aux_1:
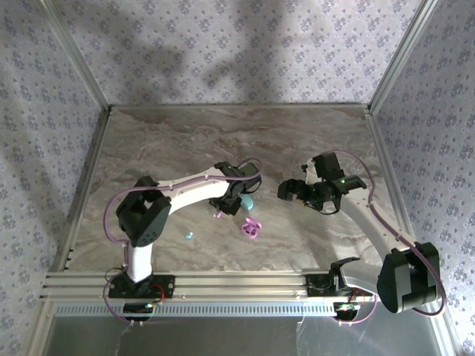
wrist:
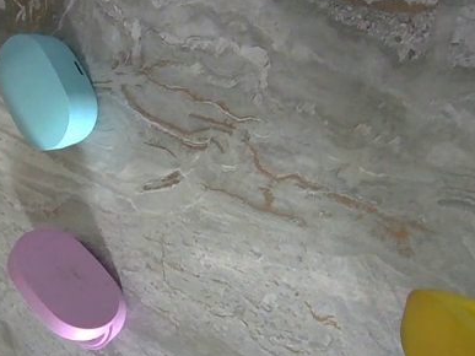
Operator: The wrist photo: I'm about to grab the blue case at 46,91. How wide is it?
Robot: 44 mm
